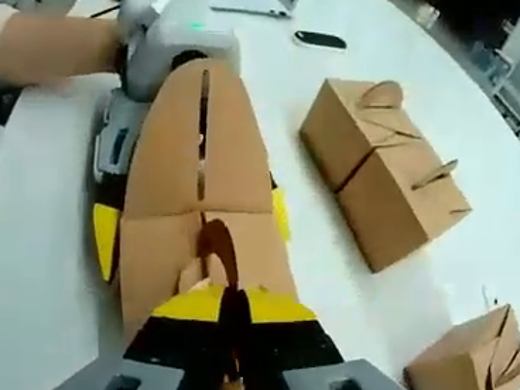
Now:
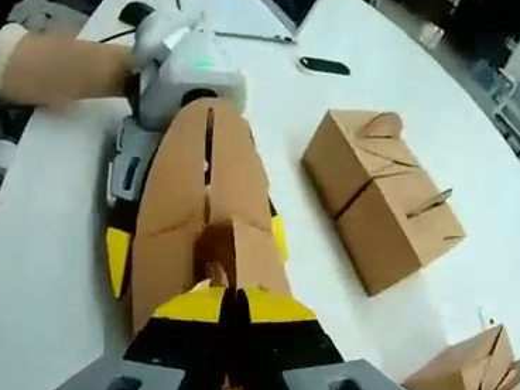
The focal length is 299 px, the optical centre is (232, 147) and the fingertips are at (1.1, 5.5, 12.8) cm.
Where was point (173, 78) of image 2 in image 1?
[162, 40]
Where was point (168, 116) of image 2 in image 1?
[158, 82]
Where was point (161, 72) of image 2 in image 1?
[149, 35]
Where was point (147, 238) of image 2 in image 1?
[138, 219]
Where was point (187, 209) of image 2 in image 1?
[180, 189]
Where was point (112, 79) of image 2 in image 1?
[102, 53]
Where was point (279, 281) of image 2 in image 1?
[281, 272]
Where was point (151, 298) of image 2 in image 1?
[140, 279]
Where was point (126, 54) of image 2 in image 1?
[115, 25]
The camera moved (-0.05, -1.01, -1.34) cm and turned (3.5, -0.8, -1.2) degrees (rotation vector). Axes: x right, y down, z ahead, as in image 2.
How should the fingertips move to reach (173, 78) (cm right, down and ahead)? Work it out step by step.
Same point in image 1: (162, 40)
Lens distortion: too large to triangulate
Depth ≈ 17.8 cm
Right of the camera ≈ -3.7 cm
Down from the camera ≈ -4.2 cm
Offset = (right, down, depth) - fingertips = (-3.7, -4.2, 17.8) - (1.1, 5.5, 12.8) = (-4.8, -9.7, 5.0) cm
Would closing now pinch that exact spot? no
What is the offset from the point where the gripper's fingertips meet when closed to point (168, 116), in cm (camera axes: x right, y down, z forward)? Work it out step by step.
Same point in image 1: (158, 82)
Lens distortion: too large to triangulate
Depth ≈ 20.6 cm
Right of the camera = (x - centre x) × depth / focal length = (168 - 232) × 20.6 / 299 = -4.4 cm
Down from the camera = (y - centre y) × depth / focal length = (116 - 147) × 20.6 / 299 = -2.1 cm
Offset = (right, down, depth) - fingertips = (-4.4, -2.1, 20.6) - (1.1, 5.5, 12.8) = (-5.5, -7.6, 7.8) cm
Would closing now pinch that exact spot? no
